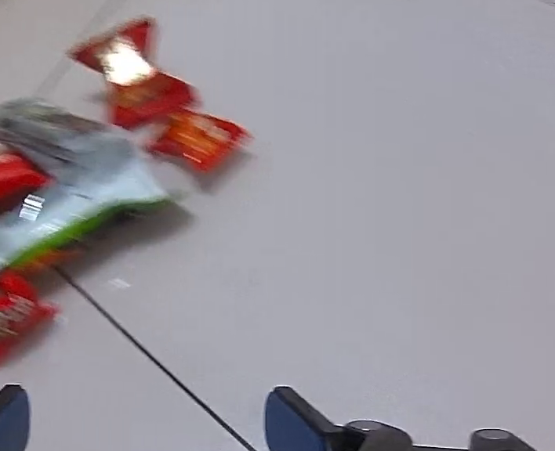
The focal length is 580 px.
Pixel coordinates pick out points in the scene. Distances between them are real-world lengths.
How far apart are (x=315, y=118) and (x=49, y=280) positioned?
157mm

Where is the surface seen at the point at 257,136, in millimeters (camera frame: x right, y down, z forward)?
(-10, -45, 299)

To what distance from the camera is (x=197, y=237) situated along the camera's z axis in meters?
0.258

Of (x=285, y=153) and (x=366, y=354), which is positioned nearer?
(x=366, y=354)

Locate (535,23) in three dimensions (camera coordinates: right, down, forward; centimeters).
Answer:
(18.1, -13.6, 35.6)

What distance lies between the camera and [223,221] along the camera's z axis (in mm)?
262

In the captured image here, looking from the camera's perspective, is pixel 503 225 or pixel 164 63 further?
pixel 164 63

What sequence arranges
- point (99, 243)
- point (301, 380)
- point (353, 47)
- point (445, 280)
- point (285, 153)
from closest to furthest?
1. point (301, 380)
2. point (445, 280)
3. point (99, 243)
4. point (285, 153)
5. point (353, 47)

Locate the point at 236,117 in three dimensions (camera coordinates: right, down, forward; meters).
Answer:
(-0.021, -0.058, 0.313)

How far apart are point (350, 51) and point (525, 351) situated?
21.1 centimetres

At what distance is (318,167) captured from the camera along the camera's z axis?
0.919 ft

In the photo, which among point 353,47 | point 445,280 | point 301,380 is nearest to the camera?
point 301,380

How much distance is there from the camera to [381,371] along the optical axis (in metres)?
0.208

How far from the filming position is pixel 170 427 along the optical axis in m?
0.198

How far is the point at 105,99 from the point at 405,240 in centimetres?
20.1

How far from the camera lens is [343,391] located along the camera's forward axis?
0.668 ft

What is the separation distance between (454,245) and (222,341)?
10.5cm

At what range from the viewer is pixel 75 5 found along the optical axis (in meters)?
0.441

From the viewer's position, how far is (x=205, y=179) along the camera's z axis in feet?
0.924

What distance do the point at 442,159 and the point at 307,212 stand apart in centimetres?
7.4

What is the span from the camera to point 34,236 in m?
0.231

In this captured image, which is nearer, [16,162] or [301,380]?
[301,380]
